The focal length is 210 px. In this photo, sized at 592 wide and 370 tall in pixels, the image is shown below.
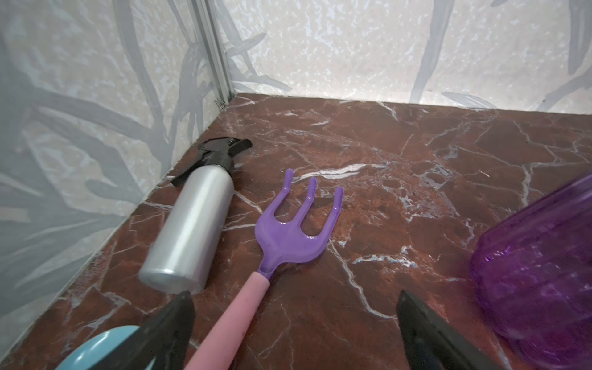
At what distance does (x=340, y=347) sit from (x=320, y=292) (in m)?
0.037

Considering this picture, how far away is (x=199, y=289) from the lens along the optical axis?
164 millimetres

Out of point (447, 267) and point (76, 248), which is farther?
point (76, 248)

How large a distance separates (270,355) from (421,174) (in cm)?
23.8

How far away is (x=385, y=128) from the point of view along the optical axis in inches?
12.58

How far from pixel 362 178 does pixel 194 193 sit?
0.615 ft

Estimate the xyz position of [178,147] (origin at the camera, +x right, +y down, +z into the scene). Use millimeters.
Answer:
(-210, -61, 374)

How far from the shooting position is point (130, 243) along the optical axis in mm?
211

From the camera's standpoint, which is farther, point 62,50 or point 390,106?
point 390,106

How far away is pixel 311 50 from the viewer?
1.256ft

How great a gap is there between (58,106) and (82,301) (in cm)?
18.6

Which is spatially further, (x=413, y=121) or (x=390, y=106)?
(x=390, y=106)

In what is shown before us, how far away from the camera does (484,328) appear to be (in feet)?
0.500

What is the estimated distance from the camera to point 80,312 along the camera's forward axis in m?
0.170

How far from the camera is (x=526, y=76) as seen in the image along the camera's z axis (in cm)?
33.5

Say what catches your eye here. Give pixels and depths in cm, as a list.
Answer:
- pink handle (237, 316): 14.8 cm
- silver spray bottle (192, 224): 17.6 cm
- purple vase (538, 272): 11.7 cm

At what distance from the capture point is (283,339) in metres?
0.153

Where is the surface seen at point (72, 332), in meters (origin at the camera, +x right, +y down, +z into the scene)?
(-0.173, 0.108, 0.161)
